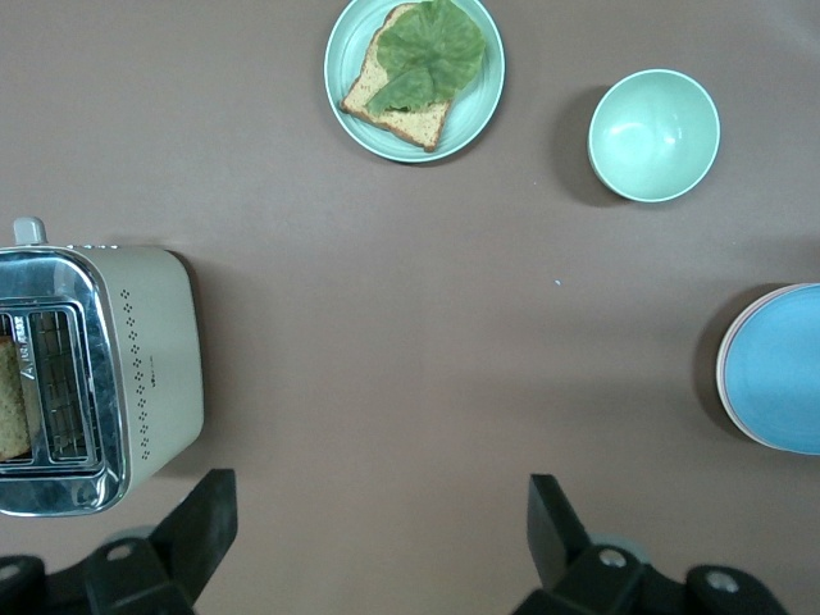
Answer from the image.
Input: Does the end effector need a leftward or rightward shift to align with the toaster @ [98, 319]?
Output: Left, as far as I can tell.
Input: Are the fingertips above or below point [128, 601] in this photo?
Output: The fingertips appear above point [128, 601] in the photo.
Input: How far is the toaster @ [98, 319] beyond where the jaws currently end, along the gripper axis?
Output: 10.8 in forward.
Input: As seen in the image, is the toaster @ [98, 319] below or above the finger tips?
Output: The toaster @ [98, 319] appears above the finger tips in the image.
